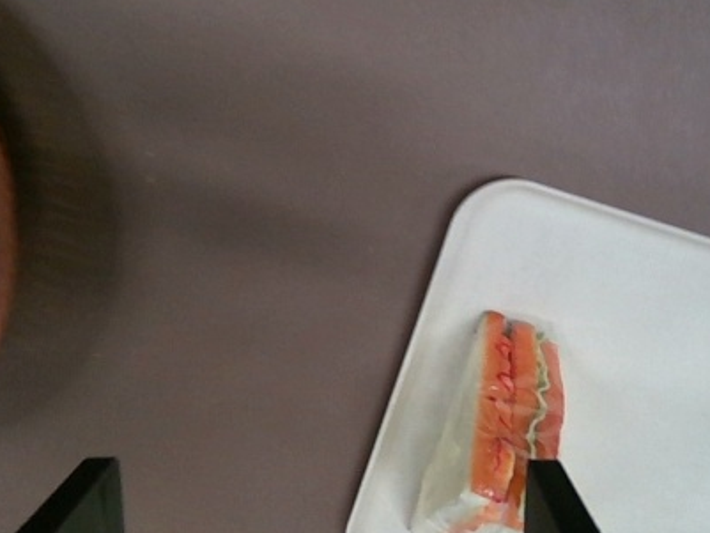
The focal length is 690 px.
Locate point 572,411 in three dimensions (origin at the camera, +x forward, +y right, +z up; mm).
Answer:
(396, 127, -84)

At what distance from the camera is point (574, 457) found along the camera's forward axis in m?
0.41

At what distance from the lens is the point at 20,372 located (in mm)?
422

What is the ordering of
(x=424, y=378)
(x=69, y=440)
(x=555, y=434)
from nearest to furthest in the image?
(x=555, y=434) → (x=424, y=378) → (x=69, y=440)

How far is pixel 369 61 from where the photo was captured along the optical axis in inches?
13.79

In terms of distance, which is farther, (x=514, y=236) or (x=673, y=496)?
(x=673, y=496)

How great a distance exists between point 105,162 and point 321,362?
6.47 inches

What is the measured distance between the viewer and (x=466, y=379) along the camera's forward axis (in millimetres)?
373

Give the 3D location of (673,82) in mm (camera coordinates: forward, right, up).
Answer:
(340, 162, 94)

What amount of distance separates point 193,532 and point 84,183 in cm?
23.1

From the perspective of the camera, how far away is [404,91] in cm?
35.3

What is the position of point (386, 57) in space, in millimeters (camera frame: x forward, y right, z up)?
(349, 17, 107)

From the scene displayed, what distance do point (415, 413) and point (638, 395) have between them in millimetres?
129

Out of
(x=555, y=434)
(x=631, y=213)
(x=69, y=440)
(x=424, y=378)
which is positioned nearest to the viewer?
(x=555, y=434)

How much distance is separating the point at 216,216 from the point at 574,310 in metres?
0.20

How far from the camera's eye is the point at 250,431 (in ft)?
1.39

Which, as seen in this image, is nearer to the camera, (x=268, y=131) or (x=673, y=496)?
(x=268, y=131)

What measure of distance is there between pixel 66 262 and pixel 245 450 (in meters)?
0.15

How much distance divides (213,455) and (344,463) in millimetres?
81

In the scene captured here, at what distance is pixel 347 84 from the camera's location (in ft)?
1.16

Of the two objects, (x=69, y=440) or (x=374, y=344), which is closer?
(x=374, y=344)

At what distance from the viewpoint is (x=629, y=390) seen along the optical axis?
0.39 metres

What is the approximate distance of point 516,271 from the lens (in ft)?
1.23
